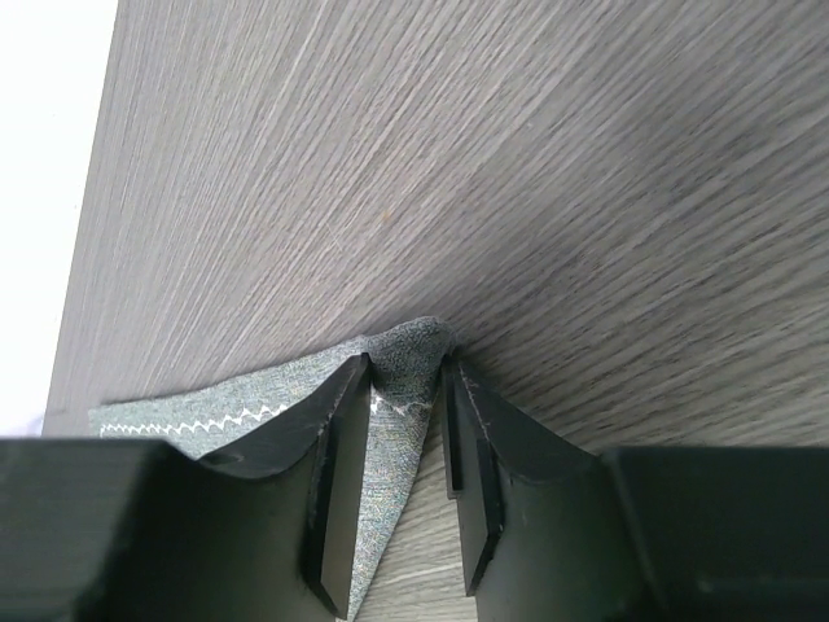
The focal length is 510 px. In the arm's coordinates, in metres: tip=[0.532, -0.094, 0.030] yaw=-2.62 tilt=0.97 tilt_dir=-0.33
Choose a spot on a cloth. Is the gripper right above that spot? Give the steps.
Cloth: at (202, 420)
Going straight down, the gripper lands at: (406, 371)
Error right in the picture ≈ -0.172 m
Error up in the picture ≈ -0.073 m
Picture right, in the arm's axes = (cos(yaw), sin(yaw)) = (cos(-2.62), sin(-2.62)) = (-0.867, -0.498)
Picture up, in the arm's axes = (-sin(yaw), cos(yaw)) = (0.498, -0.867)
Move = error right · picture right + error up · picture up = -0.172 · (-0.867, -0.498) + (-0.073) · (0.498, -0.867) = (0.113, 0.149) m
Goal = tip + move = (0.532, -0.094) + (0.113, 0.149) = (0.645, 0.055) m
Length of the move = √(0.113² + 0.149²) = 0.187 m
Lined up (within 0.02 m)? 0.187 ≥ 0.02, so no
